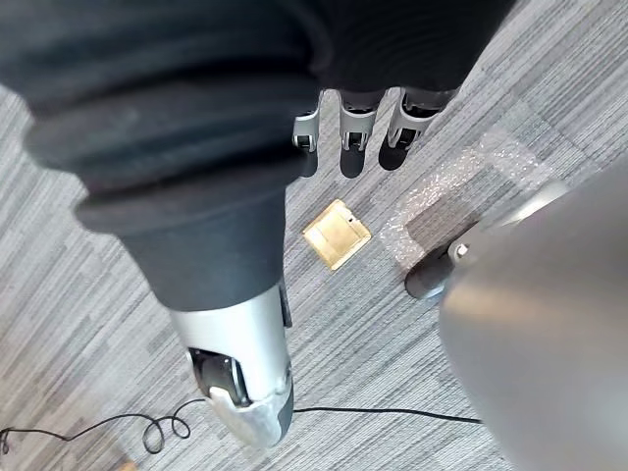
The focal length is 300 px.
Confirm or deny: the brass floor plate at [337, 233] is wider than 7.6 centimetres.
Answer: Yes.
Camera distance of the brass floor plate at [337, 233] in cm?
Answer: Approximately 61.4 centimetres.
